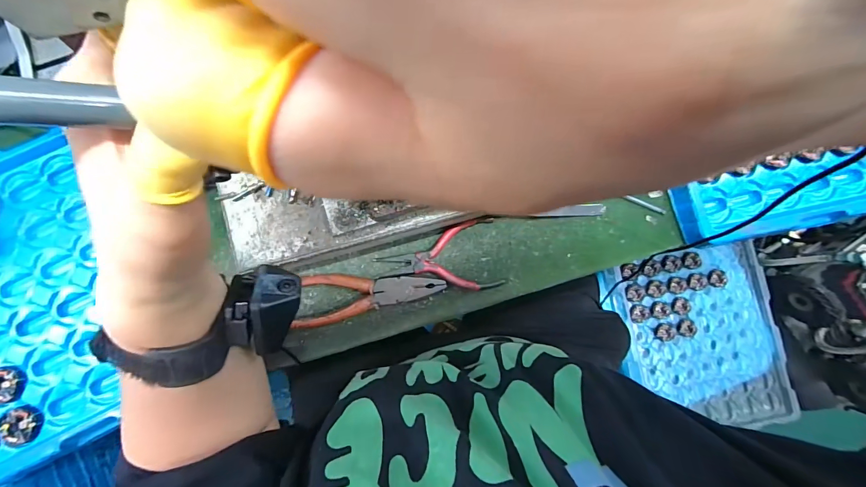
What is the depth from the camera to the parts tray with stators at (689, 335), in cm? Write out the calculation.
Edge pixels: (708, 245), (758, 429)
Actual size across the line of sight ~ 34.3 cm
Size in pixels = sqrt((758 - 708)**2 + (429 - 245)**2) = 191 px
Focal length ~ 370 px
Depth = focal length * actual size / size in pixels = 370 * 34.3 / 191 = 66.4 cm
